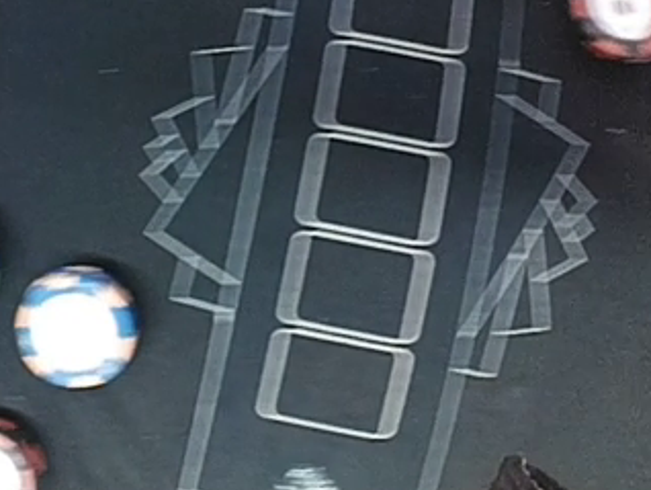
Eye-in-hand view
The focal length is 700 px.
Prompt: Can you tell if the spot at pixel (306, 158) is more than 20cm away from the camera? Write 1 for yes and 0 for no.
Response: 1

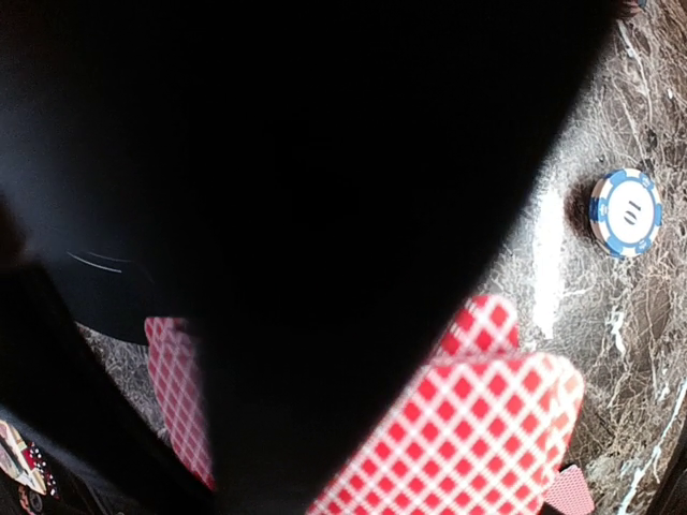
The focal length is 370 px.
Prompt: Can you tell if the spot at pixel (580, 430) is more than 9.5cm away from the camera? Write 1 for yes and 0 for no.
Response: 1

